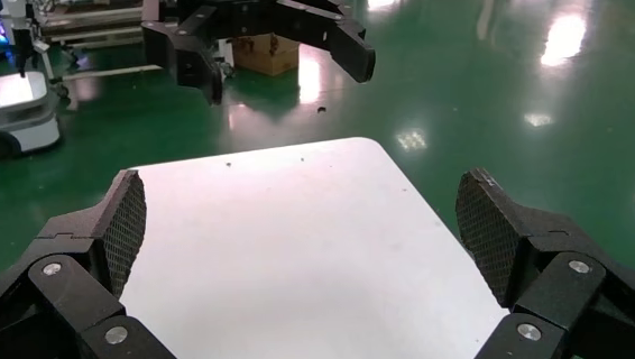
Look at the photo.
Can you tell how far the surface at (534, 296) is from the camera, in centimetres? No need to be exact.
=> 10 cm.
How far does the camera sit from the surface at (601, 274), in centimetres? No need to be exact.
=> 10 cm, roughly.
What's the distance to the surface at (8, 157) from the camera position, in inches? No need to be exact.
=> Approximately 83 in.
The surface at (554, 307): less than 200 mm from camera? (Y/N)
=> Y
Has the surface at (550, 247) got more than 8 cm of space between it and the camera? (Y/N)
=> Y
